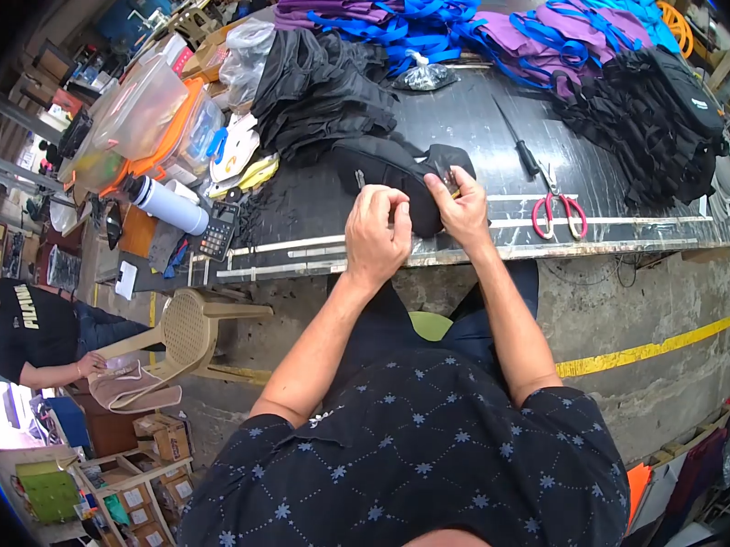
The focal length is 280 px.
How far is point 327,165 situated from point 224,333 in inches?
53.14

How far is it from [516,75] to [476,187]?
52.0 centimetres

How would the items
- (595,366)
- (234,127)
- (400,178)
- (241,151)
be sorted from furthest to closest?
(595,366) → (234,127) → (241,151) → (400,178)

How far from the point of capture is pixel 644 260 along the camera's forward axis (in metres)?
0.929

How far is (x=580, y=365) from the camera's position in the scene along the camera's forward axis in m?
1.006

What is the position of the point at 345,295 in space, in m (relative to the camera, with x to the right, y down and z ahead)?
(-0.028, 0.031, 0.392)

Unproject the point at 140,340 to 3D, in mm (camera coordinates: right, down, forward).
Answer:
(-1169, 335, 1075)

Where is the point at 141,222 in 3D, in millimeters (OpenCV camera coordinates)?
(-707, -163, 667)

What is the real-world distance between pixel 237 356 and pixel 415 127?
147.4 cm

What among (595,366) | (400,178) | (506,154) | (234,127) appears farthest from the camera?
(595,366)

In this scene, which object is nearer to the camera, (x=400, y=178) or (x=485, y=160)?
(x=400, y=178)

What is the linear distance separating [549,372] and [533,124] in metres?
0.584

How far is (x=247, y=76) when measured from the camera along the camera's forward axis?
24.60 inches

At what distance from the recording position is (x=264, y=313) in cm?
143.4

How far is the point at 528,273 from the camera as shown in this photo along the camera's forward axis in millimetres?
593

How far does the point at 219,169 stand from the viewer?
688mm

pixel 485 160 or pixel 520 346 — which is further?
pixel 485 160

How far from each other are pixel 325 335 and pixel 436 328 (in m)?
0.350

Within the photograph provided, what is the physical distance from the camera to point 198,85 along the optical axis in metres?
0.589

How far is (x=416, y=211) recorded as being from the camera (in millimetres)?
528

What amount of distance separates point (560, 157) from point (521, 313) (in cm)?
42.5

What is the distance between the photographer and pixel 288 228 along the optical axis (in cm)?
61.5

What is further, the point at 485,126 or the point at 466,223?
the point at 485,126
